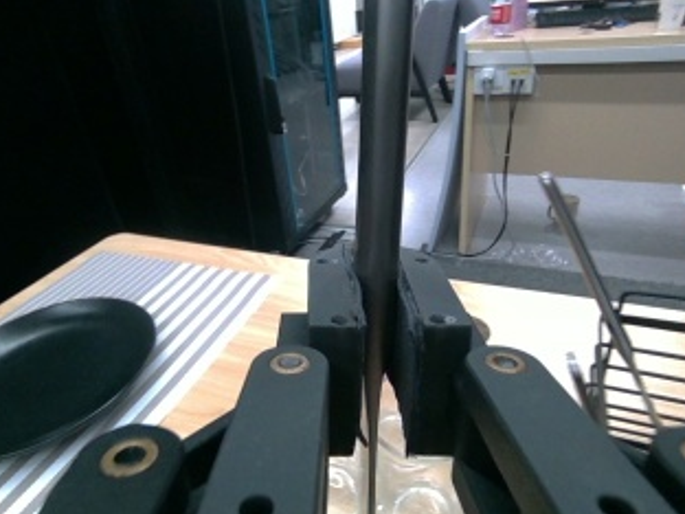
sensor-to-spot at (16, 462) distance: 0.38 m
the spot at (25, 297) distance from viewpoint: 0.59 m
the spot at (448, 438) observed depth: 0.08 m
camera range to the spot at (156, 77): 1.46 m
distance camera to the spot at (490, 51): 1.42 m
the spot at (124, 108) distance from viewpoint: 1.49 m
camera depth of the spot at (613, 161): 1.46 m
